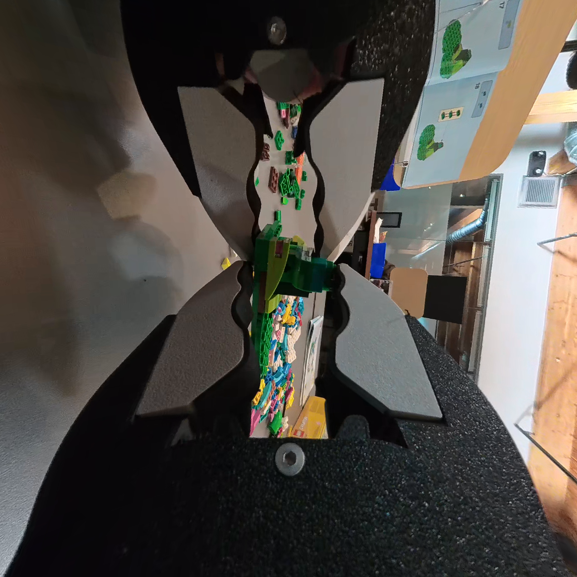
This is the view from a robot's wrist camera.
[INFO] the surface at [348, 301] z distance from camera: 3.8 inches
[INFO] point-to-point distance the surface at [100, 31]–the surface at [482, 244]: 176.7 inches
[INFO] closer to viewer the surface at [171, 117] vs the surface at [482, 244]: the surface at [171, 117]
